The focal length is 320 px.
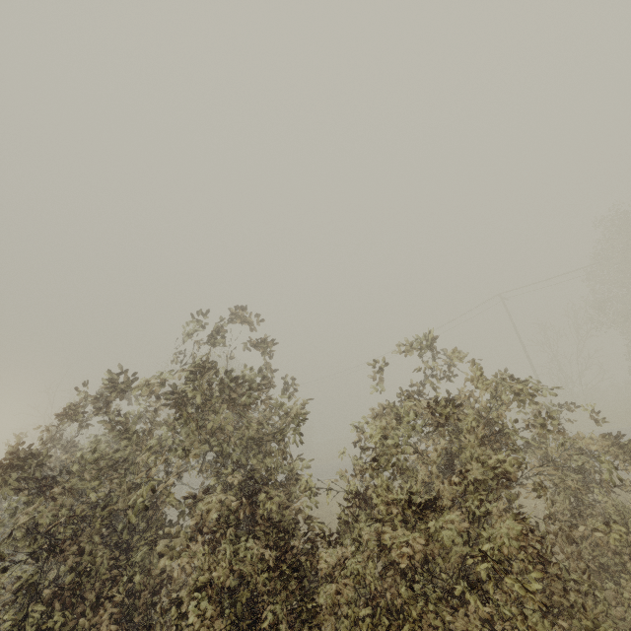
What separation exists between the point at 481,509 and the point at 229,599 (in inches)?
135

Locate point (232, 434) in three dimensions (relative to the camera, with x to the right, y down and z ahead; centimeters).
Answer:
(-155, 221, 586)

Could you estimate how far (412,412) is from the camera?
417 centimetres

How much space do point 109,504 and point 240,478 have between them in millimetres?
2501

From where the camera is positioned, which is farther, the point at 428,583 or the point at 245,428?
the point at 245,428

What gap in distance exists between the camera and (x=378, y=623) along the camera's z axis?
3775 millimetres

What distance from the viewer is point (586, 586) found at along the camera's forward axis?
4.16 metres

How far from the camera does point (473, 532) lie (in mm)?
3740

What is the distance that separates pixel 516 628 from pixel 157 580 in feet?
18.4

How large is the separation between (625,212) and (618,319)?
788cm

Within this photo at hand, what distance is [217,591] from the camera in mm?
3854

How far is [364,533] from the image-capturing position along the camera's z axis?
15.1 ft

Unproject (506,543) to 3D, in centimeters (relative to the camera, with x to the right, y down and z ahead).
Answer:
(192, 230, 318)

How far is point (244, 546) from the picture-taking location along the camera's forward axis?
4.37 meters

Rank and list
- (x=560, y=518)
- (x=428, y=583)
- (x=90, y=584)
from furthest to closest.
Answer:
1. (x=560, y=518)
2. (x=90, y=584)
3. (x=428, y=583)

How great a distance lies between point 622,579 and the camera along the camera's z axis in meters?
5.49

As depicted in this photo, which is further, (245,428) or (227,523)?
(245,428)

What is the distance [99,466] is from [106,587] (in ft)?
6.08

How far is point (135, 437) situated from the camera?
5953 millimetres

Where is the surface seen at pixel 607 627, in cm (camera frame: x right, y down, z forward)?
(384, 410, 415)

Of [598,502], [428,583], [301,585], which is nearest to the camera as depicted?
[428,583]

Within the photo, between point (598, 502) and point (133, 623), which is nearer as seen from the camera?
point (598, 502)
